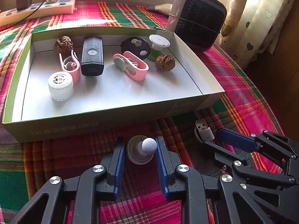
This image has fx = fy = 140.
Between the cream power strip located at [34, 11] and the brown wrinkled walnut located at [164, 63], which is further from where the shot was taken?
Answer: cream power strip
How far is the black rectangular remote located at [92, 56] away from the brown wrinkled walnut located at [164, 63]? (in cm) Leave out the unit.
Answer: 9.9
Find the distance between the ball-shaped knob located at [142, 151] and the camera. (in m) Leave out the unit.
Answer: 0.111
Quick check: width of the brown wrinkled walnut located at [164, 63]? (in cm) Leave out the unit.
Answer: 2.9
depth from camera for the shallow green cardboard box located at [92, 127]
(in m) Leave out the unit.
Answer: 0.119
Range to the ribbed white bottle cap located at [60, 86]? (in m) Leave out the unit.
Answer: 0.125
